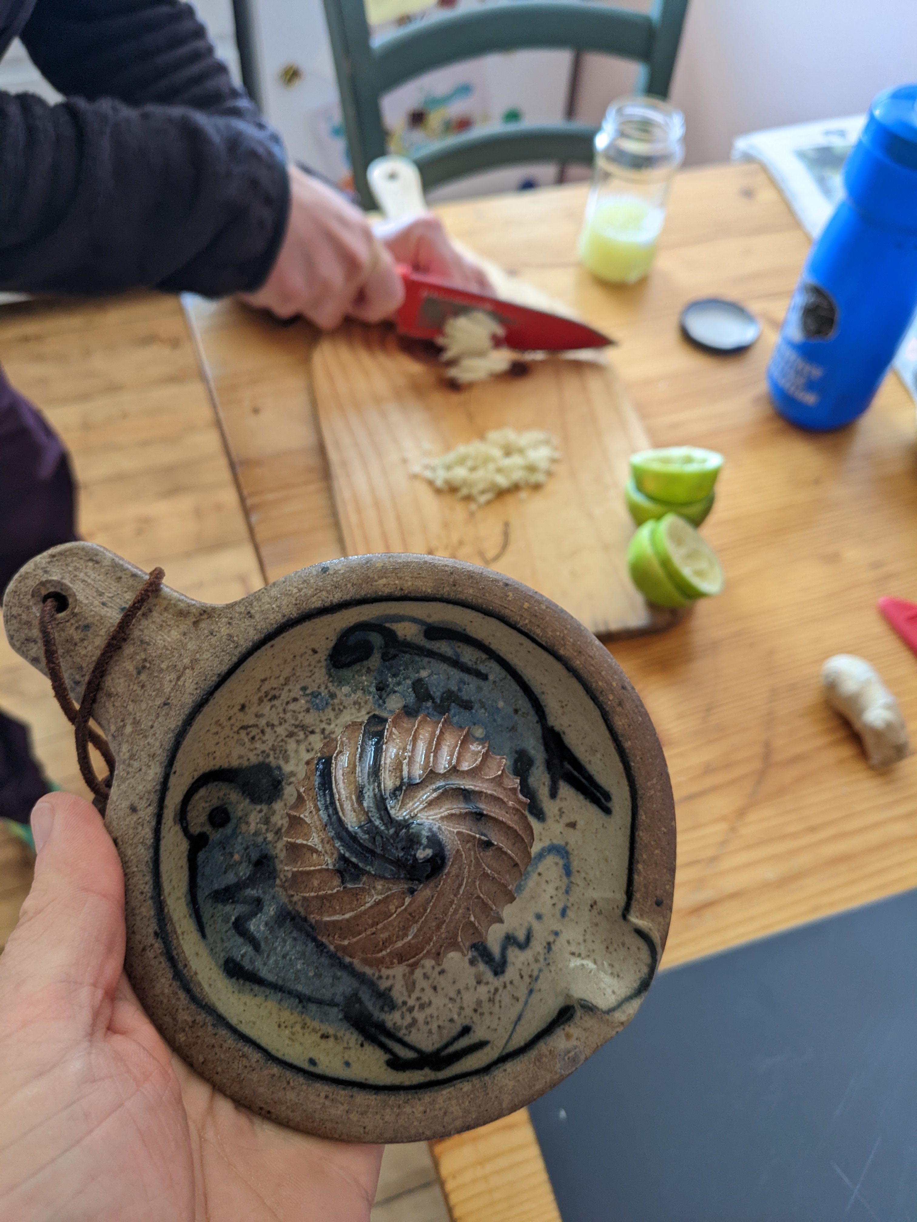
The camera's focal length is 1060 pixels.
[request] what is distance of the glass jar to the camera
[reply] 75.3 cm
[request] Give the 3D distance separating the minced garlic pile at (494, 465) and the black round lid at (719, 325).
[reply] 22.0 cm
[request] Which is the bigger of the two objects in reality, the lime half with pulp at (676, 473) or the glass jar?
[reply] the glass jar
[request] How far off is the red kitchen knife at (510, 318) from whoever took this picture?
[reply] 68.3 cm
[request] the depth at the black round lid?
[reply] 74.2 cm
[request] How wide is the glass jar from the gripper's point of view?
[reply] 5.5 cm
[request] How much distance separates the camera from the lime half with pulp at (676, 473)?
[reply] 59.9 cm
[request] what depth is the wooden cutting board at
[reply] 63.1 cm
